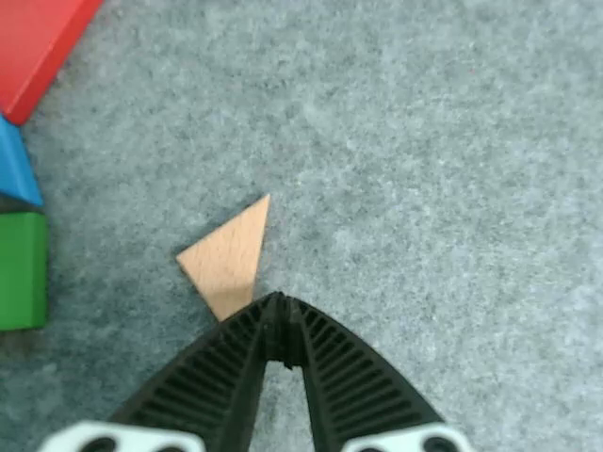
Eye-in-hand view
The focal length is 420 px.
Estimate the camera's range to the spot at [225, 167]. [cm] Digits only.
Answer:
14.2
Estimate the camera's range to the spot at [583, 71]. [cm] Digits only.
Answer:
15.0
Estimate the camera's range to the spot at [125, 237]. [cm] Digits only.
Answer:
13.7
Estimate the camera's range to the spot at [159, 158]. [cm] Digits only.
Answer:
14.2
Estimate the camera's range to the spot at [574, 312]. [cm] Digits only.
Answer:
13.8
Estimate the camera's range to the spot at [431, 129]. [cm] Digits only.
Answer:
14.6
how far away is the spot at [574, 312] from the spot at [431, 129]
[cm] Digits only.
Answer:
7.6
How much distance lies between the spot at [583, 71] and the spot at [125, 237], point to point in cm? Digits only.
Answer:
16.7
